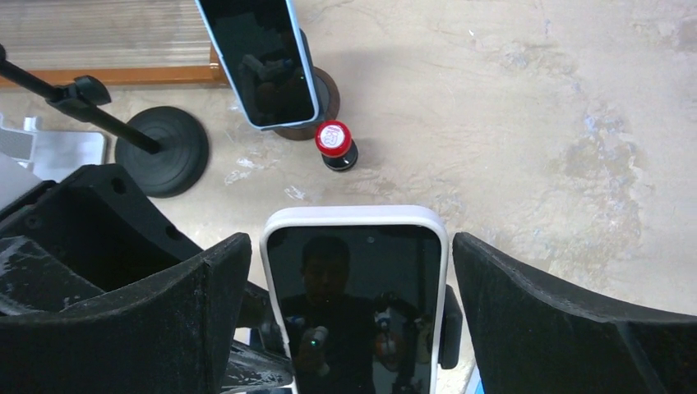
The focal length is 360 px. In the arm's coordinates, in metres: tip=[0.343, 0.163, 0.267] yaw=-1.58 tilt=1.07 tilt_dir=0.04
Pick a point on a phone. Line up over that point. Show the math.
Phone: pixel (354, 258)
Where the gripper would land: (351, 239)
Offset right in the image ≈ 0.001 m
Offset up in the image ≈ -0.009 m
Image right, in the arm's axes = (cos(yaw), sin(yaw)) = (cos(-1.58), sin(-1.58)) = (-0.009, -1.000)
Image up, in the arm's axes = (-sin(yaw), cos(yaw)) = (1.000, -0.009)
Move = offset right × image right + offset up × image up = 0.001 × (-0.009, -1.000) + (-0.009) × (1.000, -0.009) = (-0.009, -0.001) m
New position = tip + move = (0.343, 0.163) + (-0.009, -0.001) = (0.334, 0.162) m
Length of the move = √((-0.009)² + (-0.001)²) = 0.009 m
Lined up already (within 0.02 m)? 0.009 < 0.02, so yes
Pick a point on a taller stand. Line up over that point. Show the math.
Taller stand: pixel (160, 153)
Where the gripper would land: (351, 239)
Offset right in the image ≈ -0.247 m
Offset up in the image ≈ 0.119 m
Image right, in the arm's axes = (cos(yaw), sin(yaw)) = (cos(-1.58), sin(-1.58)) = (-0.009, -1.000)
Image up, in the arm's axes = (-sin(yaw), cos(yaw)) = (1.000, -0.009)
Move = offset right × image right + offset up × image up = -0.247 × (-0.009, -1.000) + 0.119 × (1.000, -0.009) = (0.121, 0.246) m
New position = tip + move = (0.343, 0.163) + (0.121, 0.246) = (0.464, 0.409) m
Length of the move = √(0.121² + 0.246²) = 0.274 m
Lined up already (within 0.02 m)? 0.274 ≥ 0.02, so no
